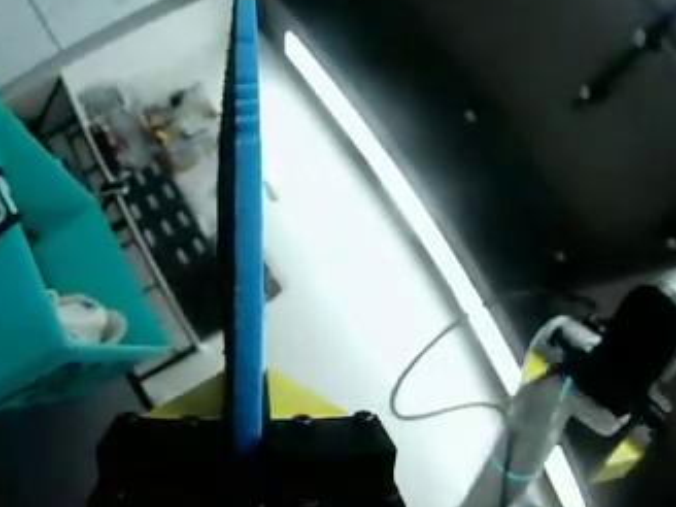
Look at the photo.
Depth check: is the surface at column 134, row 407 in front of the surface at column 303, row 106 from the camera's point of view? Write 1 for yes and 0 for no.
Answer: 1
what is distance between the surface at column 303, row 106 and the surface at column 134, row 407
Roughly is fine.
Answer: 11 feet.
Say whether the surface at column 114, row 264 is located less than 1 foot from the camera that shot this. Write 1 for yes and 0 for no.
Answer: 0
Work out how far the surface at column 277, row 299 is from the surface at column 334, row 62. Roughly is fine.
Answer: 7 feet.
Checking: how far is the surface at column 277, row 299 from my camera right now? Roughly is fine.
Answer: 10 feet.
